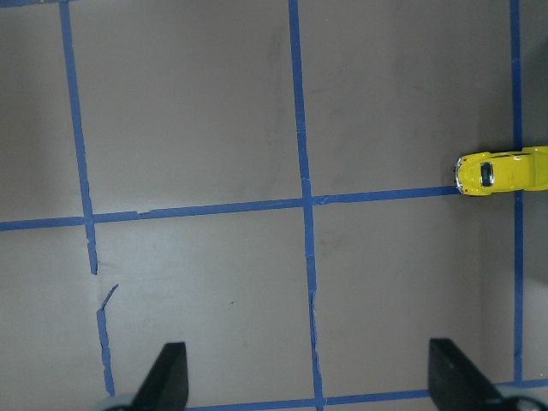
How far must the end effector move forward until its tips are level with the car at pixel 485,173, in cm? 26.8
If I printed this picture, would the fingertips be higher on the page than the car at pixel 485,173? no
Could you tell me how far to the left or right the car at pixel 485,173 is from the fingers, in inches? 8.2 right
